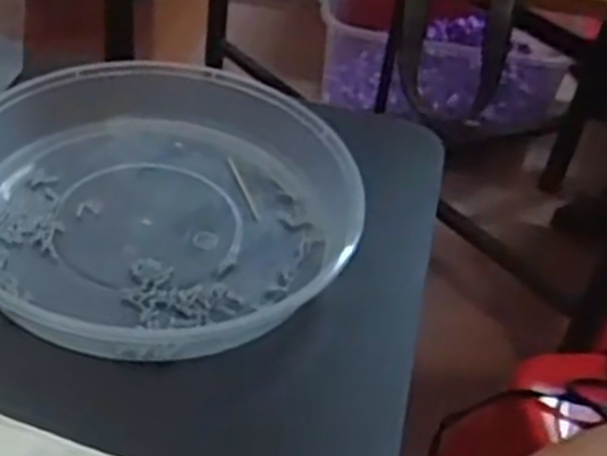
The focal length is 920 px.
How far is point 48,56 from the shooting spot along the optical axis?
1348 millimetres

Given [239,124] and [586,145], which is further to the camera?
[586,145]

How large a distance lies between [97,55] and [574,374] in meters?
0.825

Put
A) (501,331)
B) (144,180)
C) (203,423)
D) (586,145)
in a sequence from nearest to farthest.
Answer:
(203,423), (144,180), (501,331), (586,145)

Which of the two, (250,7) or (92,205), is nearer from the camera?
(92,205)

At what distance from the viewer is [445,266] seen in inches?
64.00

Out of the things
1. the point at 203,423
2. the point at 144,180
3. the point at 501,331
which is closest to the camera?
the point at 203,423

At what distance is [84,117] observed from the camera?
0.583 metres

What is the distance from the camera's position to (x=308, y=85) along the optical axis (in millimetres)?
2212

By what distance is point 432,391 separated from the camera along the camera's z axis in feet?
4.846

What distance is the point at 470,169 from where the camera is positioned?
1836mm

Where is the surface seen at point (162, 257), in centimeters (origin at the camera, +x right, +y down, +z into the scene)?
(-7.8, 1.6, 50.6)

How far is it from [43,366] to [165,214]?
0.397ft

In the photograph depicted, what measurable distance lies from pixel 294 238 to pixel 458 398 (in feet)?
3.300

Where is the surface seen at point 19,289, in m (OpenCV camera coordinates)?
(-0.151, 0.033, 0.475)

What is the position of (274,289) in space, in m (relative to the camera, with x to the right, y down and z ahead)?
(-0.016, 0.033, 0.500)

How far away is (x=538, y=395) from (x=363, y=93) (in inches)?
46.74

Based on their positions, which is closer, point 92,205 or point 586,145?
point 92,205

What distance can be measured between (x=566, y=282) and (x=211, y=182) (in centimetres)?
96.4

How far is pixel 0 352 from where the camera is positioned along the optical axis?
45.5 centimetres

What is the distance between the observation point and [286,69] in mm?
2223

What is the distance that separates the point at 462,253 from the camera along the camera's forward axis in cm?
163.9

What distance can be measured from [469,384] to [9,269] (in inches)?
43.57
